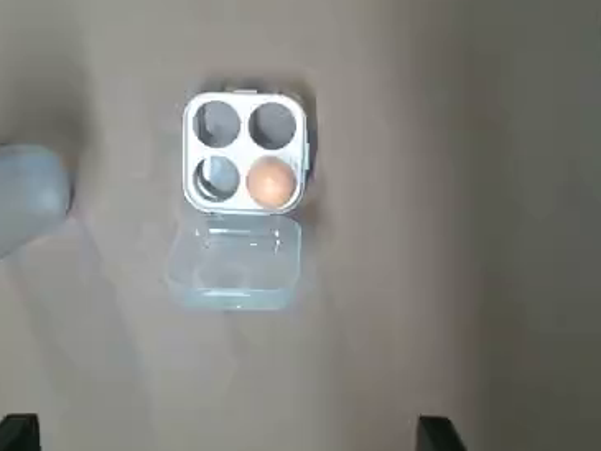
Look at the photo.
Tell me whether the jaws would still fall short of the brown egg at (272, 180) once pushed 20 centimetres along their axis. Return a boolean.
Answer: true
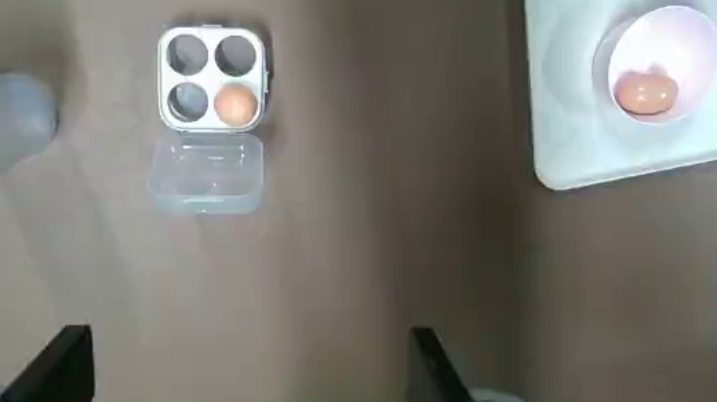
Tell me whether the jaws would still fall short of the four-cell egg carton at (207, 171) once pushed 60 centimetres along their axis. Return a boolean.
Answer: false
